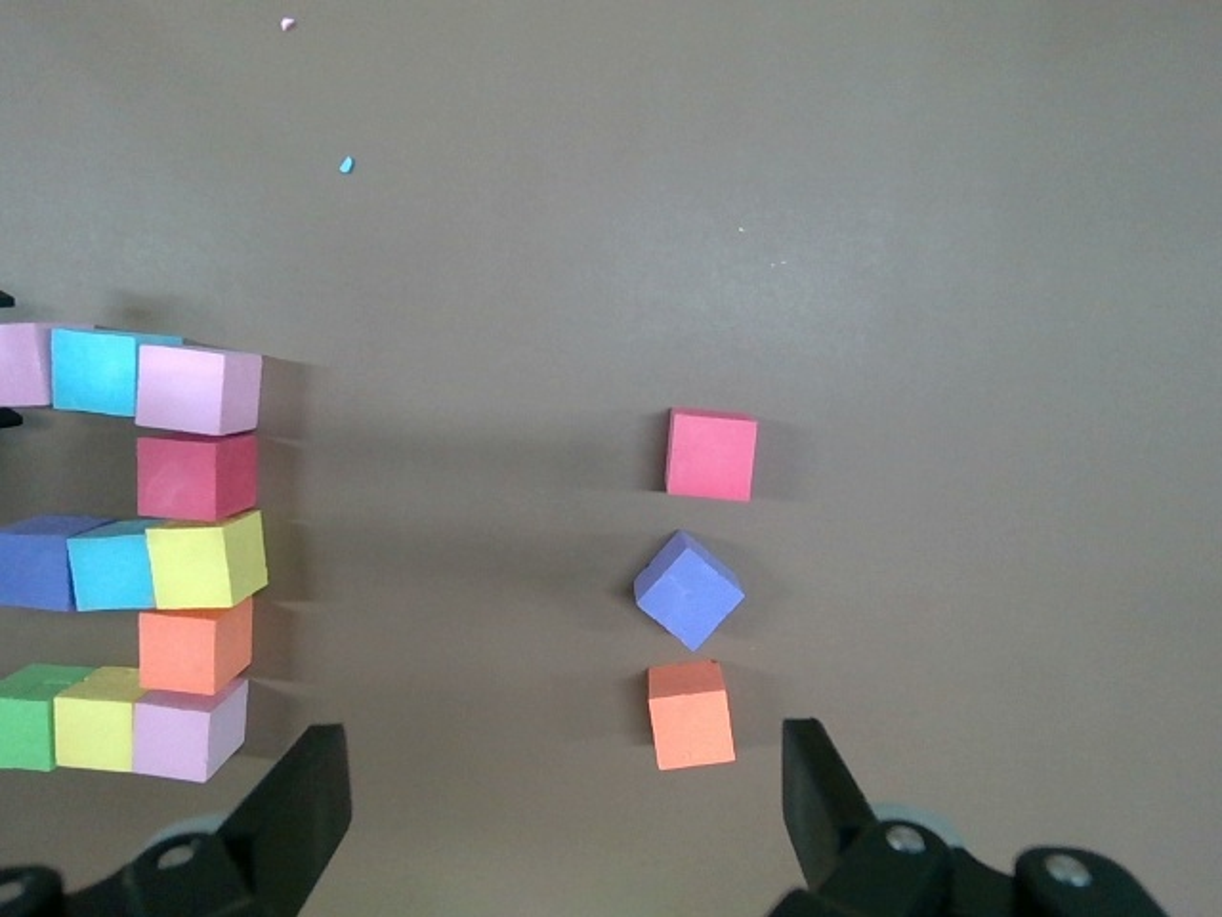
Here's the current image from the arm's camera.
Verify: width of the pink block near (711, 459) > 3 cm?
Yes
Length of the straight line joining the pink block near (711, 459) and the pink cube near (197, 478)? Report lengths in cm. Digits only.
37.4
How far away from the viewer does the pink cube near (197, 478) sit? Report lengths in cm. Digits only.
53.6
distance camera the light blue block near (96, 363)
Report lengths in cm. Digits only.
52.9
